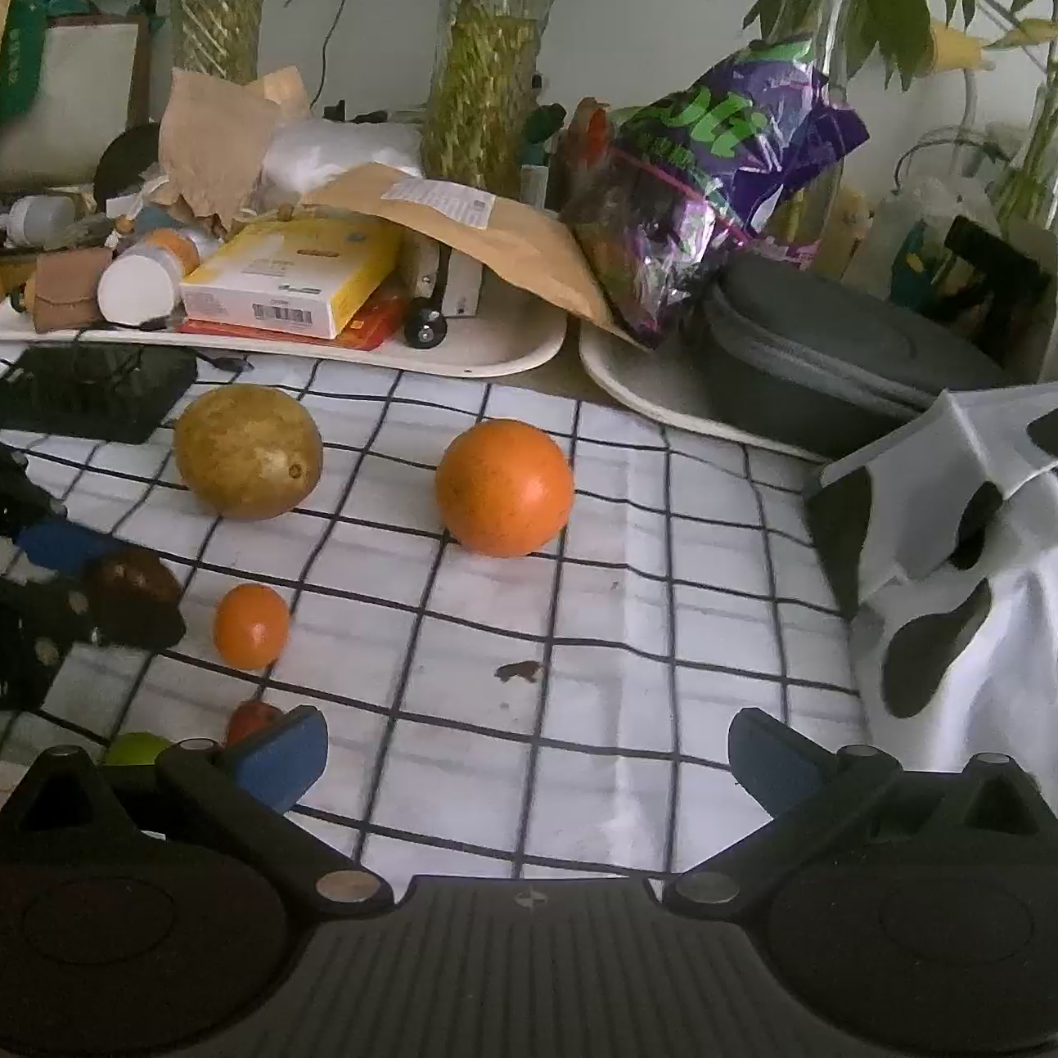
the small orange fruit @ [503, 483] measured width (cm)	5
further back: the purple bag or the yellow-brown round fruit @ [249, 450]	purple bag
